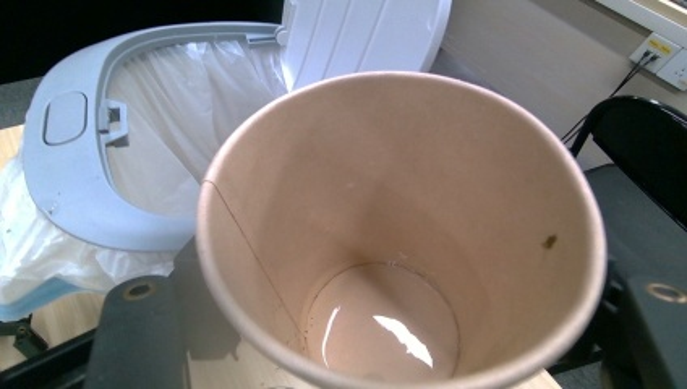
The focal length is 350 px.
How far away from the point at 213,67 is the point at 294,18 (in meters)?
0.078

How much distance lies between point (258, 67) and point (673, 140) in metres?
0.710

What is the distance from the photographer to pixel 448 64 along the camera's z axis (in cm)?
189.8

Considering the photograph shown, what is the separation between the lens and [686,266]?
32.81 inches

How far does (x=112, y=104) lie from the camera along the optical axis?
0.688 feet

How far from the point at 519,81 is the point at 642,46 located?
1.381 ft

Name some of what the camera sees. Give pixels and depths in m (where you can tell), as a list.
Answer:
- black chair (639, 153): 0.685 m
- cup (405, 226)

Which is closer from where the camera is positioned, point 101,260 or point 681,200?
point 101,260

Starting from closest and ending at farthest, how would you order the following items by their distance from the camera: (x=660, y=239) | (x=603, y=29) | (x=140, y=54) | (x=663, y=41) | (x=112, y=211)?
(x=112, y=211) < (x=140, y=54) < (x=660, y=239) < (x=663, y=41) < (x=603, y=29)

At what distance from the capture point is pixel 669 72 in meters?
1.031

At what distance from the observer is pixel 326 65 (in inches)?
9.19

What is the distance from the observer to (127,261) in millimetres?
165

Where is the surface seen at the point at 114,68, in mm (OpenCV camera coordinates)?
(-152, -83, 232)

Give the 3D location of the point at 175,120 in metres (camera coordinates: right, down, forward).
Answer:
(-0.145, -0.064, 0.305)

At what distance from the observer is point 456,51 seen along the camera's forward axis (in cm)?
161.6

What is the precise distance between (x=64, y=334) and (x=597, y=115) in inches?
37.85

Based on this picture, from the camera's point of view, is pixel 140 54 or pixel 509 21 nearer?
pixel 140 54

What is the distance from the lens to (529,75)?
4.571 feet
